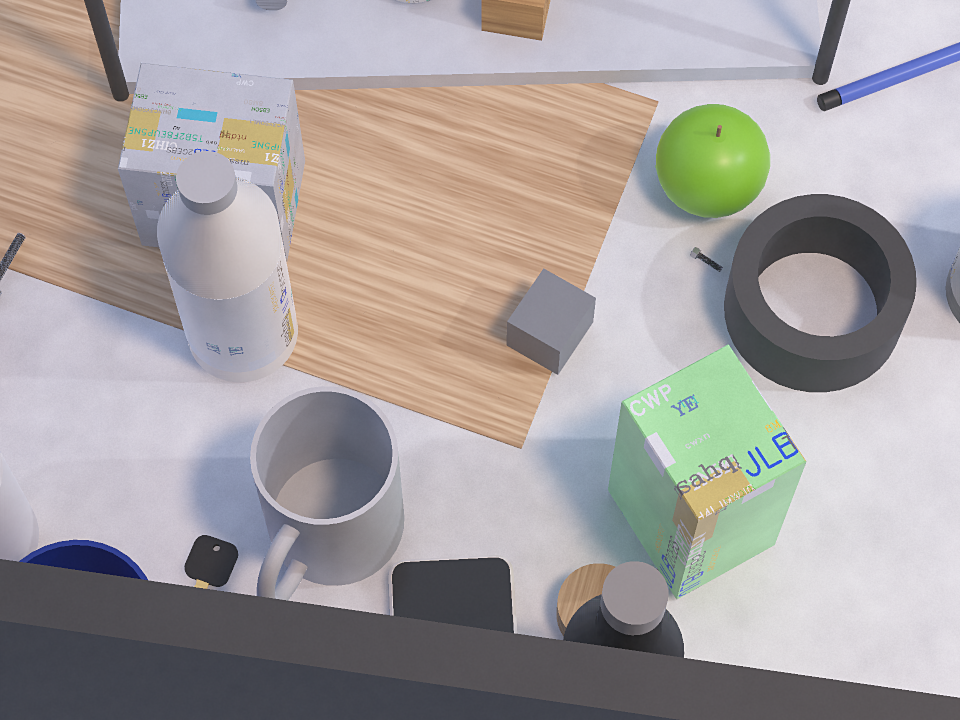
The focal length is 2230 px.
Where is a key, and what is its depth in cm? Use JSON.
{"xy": [210, 561], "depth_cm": 125.6}
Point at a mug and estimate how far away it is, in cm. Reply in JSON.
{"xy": [326, 478], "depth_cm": 127.5}
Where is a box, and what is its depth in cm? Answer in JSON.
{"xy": [214, 123], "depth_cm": 125.6}
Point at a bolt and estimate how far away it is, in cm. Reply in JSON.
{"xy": [705, 259], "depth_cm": 132.9}
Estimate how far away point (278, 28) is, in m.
1.378
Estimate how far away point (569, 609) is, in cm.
122.7
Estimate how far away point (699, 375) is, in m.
1.157
